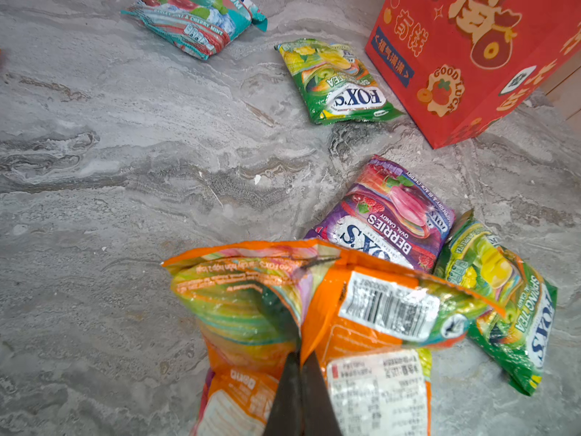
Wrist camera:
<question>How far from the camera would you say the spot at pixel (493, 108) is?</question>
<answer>12.1 inches</answer>
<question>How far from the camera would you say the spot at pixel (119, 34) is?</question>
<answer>13.4 inches</answer>
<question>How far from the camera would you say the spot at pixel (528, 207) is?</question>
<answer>13.6 inches</answer>
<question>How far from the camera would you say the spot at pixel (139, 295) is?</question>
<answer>8.6 inches</answer>
